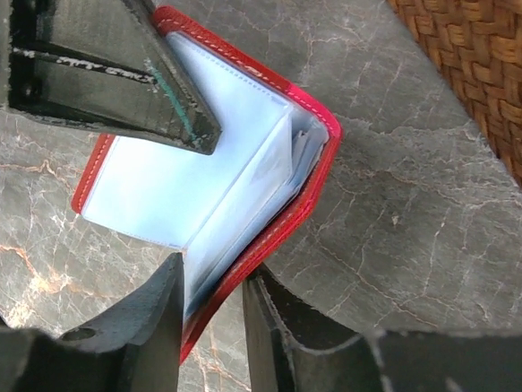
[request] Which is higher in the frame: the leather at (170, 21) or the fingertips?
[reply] the leather at (170, 21)
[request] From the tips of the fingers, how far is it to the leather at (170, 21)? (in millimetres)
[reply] 90 mm
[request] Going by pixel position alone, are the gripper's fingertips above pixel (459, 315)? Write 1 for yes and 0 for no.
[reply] 1
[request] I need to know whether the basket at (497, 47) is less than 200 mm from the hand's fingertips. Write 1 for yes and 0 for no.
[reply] 1
